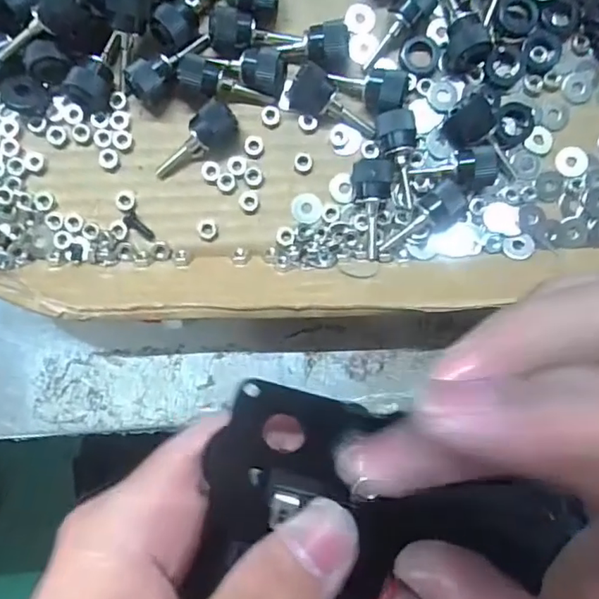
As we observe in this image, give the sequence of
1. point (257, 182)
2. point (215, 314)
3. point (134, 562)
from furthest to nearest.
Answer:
point (257, 182)
point (215, 314)
point (134, 562)

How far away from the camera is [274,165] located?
0.688 feet

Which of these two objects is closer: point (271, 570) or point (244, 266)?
point (271, 570)

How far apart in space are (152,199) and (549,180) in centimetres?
15.4

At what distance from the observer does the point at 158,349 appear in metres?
0.213

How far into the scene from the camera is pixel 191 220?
20.9cm

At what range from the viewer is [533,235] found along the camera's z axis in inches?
8.36

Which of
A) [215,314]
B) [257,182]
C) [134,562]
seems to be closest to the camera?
[134,562]

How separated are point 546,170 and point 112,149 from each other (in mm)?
167

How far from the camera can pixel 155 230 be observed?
208 mm

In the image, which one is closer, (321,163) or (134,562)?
(134,562)

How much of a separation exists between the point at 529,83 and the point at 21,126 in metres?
0.193

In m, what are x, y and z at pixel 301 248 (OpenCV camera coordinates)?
(0.001, -0.019, 0.209)

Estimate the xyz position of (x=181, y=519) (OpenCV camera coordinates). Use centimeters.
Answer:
(-3.0, 5.5, 13.7)

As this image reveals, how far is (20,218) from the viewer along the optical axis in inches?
7.98

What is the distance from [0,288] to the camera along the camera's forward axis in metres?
0.176

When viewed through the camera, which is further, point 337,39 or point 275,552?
point 337,39

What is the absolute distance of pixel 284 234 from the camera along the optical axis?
0.683ft

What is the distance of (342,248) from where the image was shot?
0.683 feet

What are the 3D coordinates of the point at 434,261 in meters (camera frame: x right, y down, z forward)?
(0.052, -0.015, 0.209)

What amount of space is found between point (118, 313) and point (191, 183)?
0.194 ft

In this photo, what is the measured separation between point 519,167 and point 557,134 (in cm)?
2.0

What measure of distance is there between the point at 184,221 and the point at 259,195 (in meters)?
0.030
